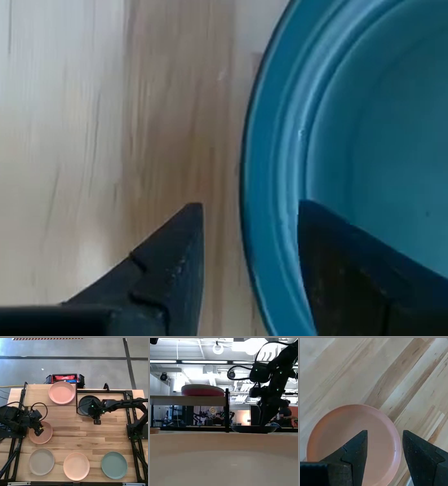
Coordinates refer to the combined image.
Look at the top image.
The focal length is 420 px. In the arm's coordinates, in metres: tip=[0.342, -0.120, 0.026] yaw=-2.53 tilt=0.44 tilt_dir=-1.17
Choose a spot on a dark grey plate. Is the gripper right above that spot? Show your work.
Dark grey plate: at (438, 109)
Spot straight below the gripper: (237, 211)
Error right in the image ≈ 0.071 m
Error up in the image ≈ 0.035 m
Image right, in the arm's axes = (cos(yaw), sin(yaw)) = (cos(-2.53), sin(-2.53)) = (-0.819, -0.574)
Image up, in the arm's axes = (-sin(yaw), cos(yaw)) = (0.574, -0.819)
Move = error right × image right + error up × image up = 0.071 × (-0.819, -0.574) + 0.035 × (0.574, -0.819) = (-0.038, -0.069) m
Goal = tip + move = (0.342, -0.120) + (-0.038, -0.069) = (0.304, -0.189) m
Length of the move = √((-0.038)² + (-0.069)²) = 0.079 m
Lined up (within 0.02 m)? 0.079 ≥ 0.02, so no
